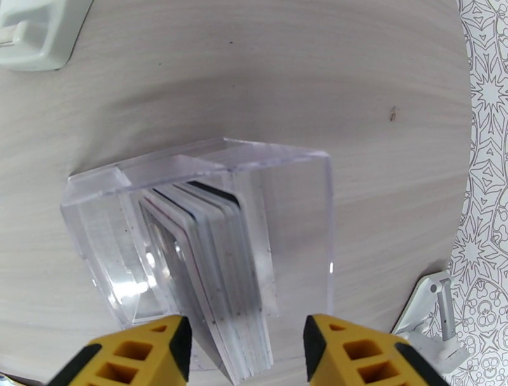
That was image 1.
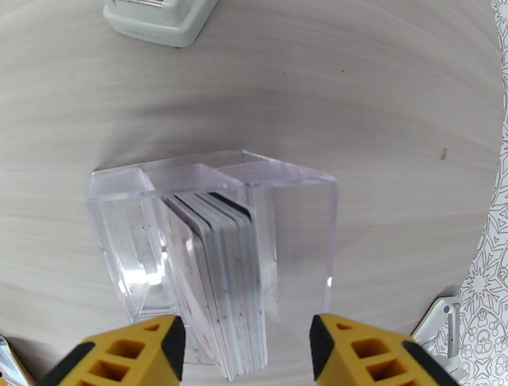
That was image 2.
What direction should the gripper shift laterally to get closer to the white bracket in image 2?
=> left
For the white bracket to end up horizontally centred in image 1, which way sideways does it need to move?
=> left
